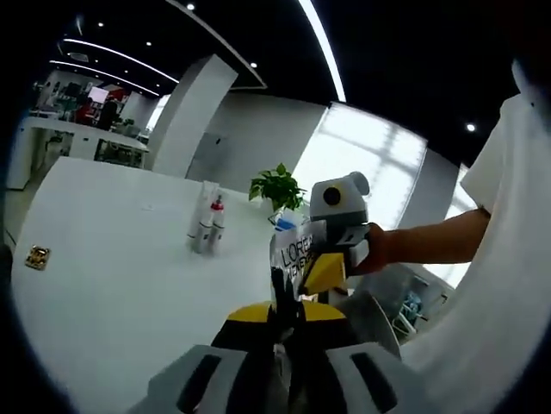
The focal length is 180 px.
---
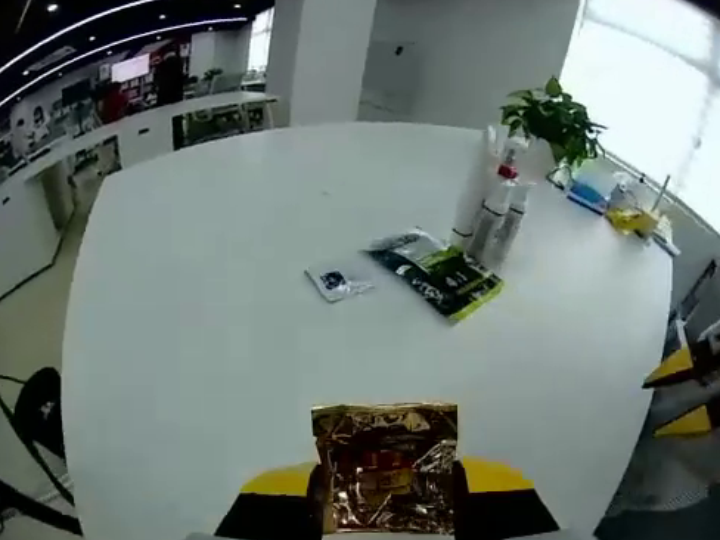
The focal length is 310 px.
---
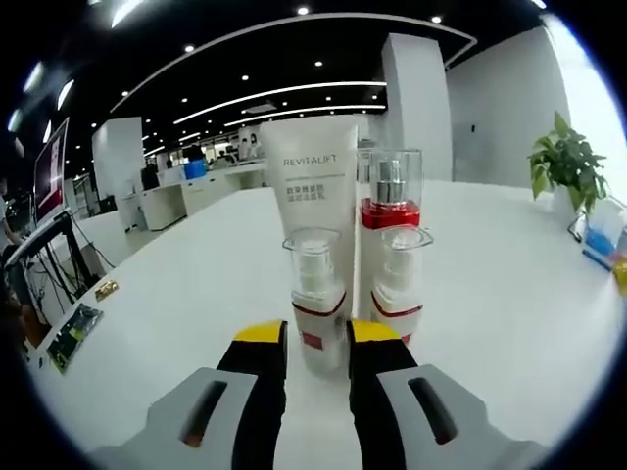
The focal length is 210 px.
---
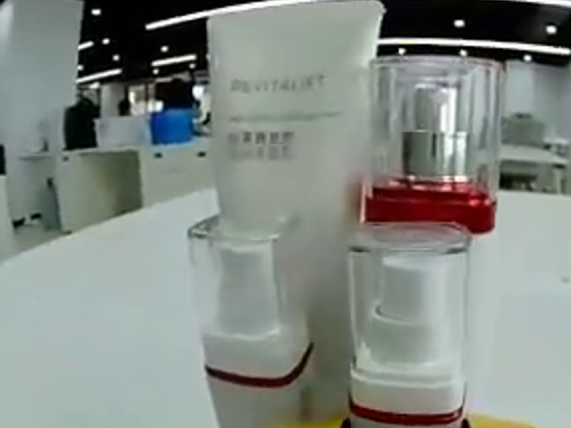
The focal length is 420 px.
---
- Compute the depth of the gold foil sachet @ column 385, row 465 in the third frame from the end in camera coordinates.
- roughly 0.1 meters
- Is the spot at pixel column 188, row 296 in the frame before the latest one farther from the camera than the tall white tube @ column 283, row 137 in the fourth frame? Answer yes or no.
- yes
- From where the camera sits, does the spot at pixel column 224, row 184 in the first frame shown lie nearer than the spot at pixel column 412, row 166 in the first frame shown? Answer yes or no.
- no
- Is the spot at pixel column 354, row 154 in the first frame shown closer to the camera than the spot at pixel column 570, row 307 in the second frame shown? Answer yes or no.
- no
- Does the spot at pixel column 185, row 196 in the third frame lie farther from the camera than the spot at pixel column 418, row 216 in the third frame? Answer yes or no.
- yes
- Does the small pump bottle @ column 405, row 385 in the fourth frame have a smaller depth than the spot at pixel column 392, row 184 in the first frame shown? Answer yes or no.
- yes
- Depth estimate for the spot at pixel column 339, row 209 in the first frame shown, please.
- roughly 0.2 meters
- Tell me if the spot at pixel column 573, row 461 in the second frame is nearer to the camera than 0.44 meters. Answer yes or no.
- yes
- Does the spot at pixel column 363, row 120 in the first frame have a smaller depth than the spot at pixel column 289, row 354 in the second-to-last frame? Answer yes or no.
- no
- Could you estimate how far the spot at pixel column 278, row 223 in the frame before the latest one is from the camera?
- roughly 0.5 meters
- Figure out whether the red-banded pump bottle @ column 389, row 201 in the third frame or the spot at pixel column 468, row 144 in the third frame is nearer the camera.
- the red-banded pump bottle @ column 389, row 201 in the third frame
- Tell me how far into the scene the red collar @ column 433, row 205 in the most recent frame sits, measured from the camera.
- roughly 0.1 meters
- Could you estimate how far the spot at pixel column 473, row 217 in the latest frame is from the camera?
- roughly 0.1 meters
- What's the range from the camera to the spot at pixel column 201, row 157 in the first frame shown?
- roughly 3.4 meters
